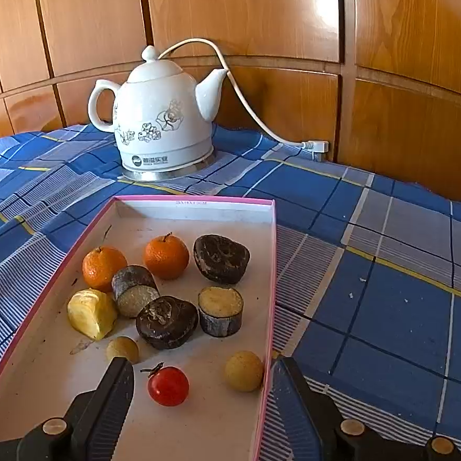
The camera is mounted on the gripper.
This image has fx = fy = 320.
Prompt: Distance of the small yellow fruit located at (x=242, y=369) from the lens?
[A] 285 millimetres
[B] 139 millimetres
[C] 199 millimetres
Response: C

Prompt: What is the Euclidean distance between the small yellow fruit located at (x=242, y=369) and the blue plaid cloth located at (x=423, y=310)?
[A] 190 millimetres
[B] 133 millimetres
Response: A

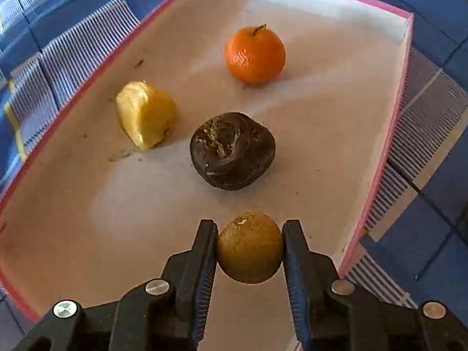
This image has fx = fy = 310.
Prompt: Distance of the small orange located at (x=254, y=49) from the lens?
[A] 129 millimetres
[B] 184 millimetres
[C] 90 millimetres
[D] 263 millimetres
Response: B

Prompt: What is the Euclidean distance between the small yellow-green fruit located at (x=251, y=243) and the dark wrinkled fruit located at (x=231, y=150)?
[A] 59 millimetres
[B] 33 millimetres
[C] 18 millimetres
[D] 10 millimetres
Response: A

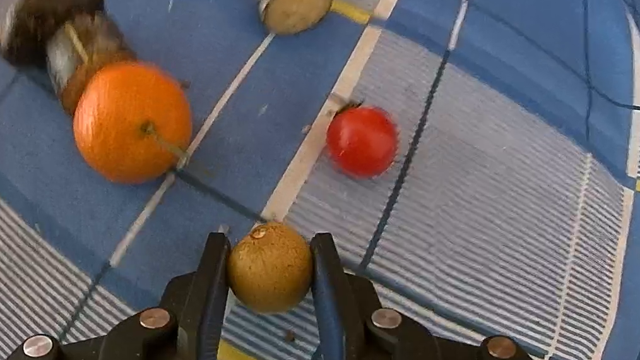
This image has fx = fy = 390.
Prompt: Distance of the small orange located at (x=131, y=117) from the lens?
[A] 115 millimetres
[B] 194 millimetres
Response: A

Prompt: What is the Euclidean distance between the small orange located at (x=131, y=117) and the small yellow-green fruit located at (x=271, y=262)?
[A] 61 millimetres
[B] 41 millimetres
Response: A

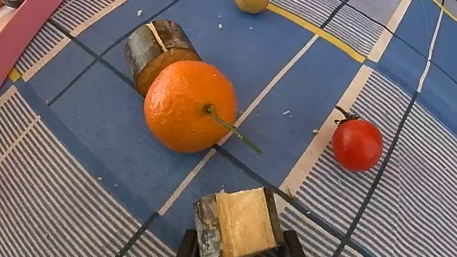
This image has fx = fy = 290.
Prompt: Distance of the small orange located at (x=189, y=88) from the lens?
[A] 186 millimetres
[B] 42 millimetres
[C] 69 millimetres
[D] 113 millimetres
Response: D

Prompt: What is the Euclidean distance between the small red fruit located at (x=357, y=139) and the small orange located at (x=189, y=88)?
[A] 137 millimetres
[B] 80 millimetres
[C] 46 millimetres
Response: B

